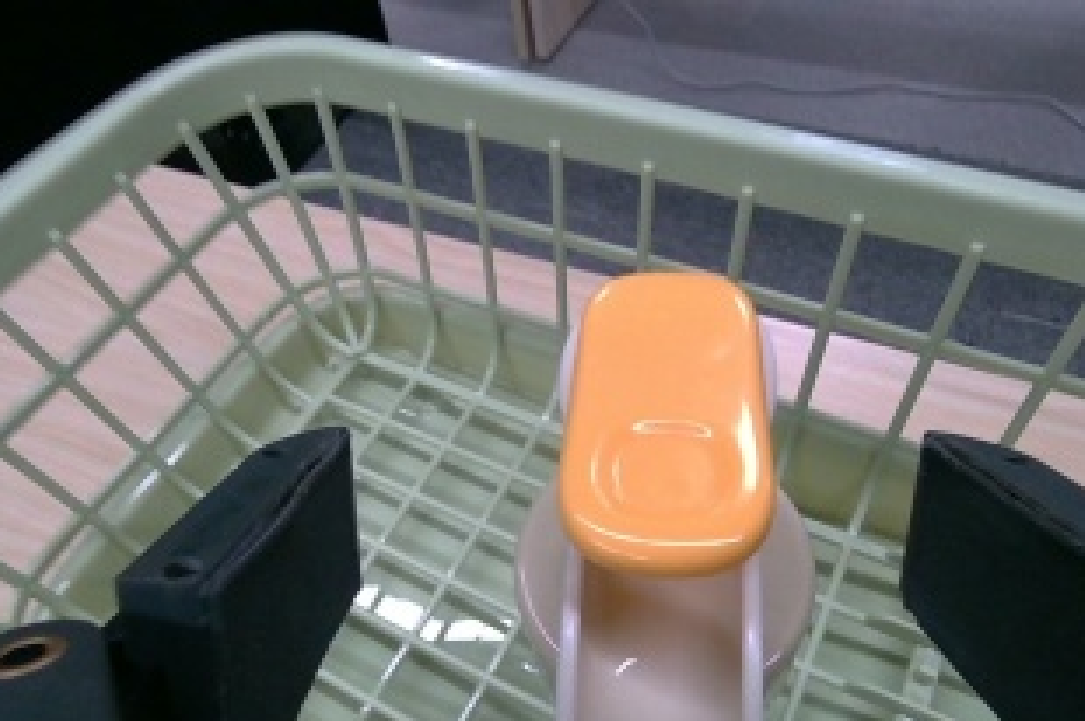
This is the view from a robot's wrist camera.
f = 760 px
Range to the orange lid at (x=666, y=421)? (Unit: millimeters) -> About 92 mm.
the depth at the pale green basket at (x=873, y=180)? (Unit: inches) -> Around 7 in.
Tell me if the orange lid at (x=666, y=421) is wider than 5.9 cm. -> no
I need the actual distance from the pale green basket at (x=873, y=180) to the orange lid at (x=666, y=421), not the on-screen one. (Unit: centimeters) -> roughly 13 cm
